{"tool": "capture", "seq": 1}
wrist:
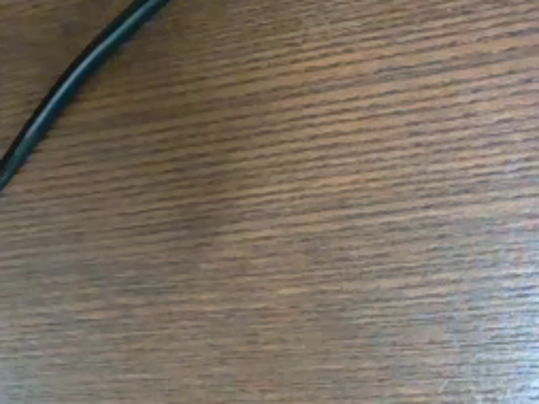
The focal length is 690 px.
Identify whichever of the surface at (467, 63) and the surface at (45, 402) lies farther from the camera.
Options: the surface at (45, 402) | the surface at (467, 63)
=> the surface at (45, 402)
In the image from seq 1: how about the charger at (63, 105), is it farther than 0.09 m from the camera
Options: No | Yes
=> Yes
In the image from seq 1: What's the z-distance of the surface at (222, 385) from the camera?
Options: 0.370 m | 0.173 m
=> 0.173 m
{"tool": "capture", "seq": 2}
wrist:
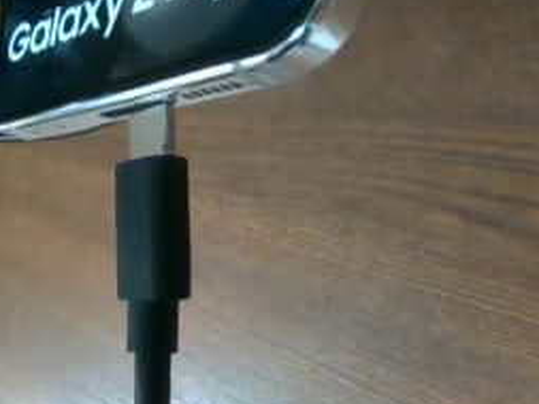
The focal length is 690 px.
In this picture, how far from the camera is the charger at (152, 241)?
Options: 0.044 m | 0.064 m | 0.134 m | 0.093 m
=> 0.093 m
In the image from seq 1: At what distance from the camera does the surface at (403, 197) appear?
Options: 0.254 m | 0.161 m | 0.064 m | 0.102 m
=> 0.161 m
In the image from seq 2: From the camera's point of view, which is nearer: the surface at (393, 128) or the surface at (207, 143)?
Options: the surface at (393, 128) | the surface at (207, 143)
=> the surface at (393, 128)
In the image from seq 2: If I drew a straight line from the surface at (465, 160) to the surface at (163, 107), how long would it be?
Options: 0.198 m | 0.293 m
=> 0.198 m
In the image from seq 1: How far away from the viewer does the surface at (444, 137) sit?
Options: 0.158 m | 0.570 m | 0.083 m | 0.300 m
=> 0.158 m
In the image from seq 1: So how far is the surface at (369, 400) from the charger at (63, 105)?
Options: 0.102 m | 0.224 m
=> 0.102 m
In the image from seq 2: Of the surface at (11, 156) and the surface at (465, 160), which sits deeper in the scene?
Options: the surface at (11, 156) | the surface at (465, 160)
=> the surface at (11, 156)
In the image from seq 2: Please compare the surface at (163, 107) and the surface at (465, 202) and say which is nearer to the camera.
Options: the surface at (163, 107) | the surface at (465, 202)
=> the surface at (163, 107)
